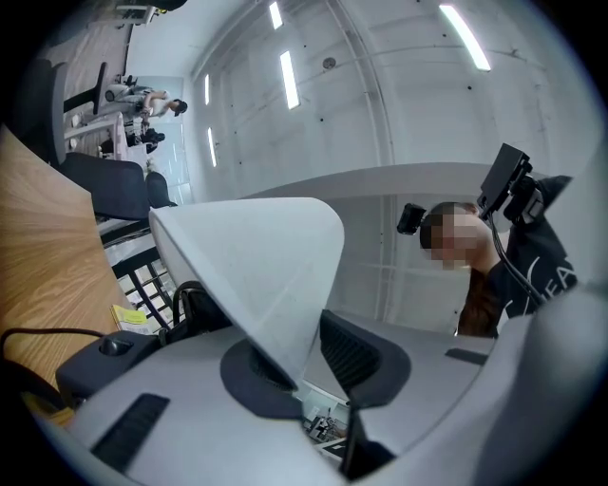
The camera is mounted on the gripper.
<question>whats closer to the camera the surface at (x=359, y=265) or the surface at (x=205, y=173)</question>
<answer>surface at (x=359, y=265)</answer>
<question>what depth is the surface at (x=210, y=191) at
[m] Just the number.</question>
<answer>4.24</answer>
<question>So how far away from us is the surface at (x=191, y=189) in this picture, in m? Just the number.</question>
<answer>3.84</answer>
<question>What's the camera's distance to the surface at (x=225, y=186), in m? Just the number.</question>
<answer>4.33</answer>
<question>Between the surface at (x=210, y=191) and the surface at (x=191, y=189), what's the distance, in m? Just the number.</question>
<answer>0.64</answer>
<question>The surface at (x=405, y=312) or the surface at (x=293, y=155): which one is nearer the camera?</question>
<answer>surface at (x=405, y=312)</answer>
